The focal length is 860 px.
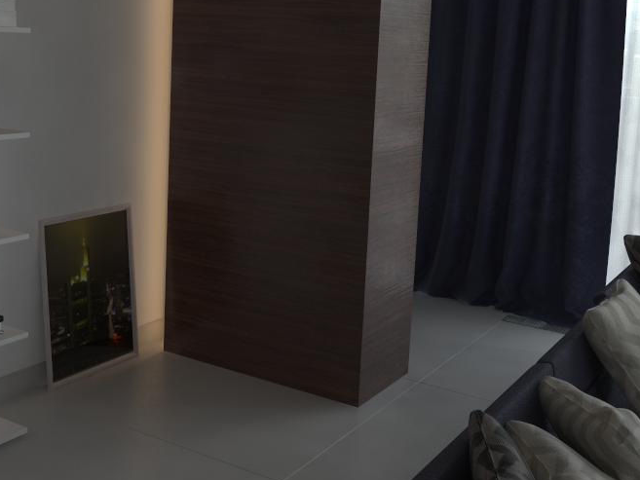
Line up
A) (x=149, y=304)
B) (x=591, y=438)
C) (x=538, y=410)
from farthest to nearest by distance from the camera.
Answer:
(x=149, y=304) → (x=538, y=410) → (x=591, y=438)

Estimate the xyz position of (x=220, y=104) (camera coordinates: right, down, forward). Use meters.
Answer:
(-0.43, -0.58, 3.70)

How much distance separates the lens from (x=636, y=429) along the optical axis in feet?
6.63

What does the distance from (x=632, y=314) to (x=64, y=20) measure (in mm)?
2405

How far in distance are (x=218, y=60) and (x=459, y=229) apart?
195 cm

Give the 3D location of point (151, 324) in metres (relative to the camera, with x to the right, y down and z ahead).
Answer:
(-0.79, 0.39, 4.19)

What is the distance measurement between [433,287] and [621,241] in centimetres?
111

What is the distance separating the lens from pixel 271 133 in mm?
3584

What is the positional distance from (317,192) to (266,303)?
561 mm

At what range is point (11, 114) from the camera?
3.30 m

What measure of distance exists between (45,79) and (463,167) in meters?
2.41

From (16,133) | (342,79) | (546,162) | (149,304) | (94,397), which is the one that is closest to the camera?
(16,133)

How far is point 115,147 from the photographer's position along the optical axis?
379 centimetres

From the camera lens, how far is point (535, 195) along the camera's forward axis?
4720 millimetres

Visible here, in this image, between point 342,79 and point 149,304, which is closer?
point 342,79

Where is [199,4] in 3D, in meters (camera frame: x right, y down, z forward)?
(-0.52, -1.02, 3.67)

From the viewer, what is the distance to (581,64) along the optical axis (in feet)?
14.4

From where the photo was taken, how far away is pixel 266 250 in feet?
12.1

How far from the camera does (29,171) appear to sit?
3425mm

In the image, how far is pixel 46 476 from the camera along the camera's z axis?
2.98 m

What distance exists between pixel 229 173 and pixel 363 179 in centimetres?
67

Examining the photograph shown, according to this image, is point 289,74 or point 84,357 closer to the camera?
point 289,74

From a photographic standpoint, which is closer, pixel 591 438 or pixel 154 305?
pixel 591 438
